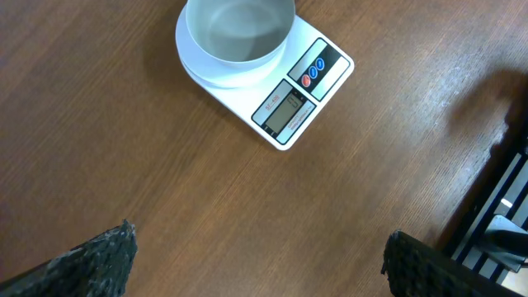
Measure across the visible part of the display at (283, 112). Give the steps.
True size ≈ 5.0 cm
Edges: (271, 128), (296, 98)
Apparent size = √((296 - 271)² + (128 - 98)²) = 39 px
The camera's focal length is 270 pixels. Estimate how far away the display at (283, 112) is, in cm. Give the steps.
Depth = focal length × true size / apparent size = 270 × 5.0 / 39 = 34.6 cm
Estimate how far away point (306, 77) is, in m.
0.345
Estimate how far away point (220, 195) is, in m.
0.346
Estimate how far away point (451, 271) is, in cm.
6.7
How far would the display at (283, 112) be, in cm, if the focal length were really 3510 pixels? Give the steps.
Depth = focal length × true size / apparent size = 3510 × 5.0 / 39 = 450.0 cm
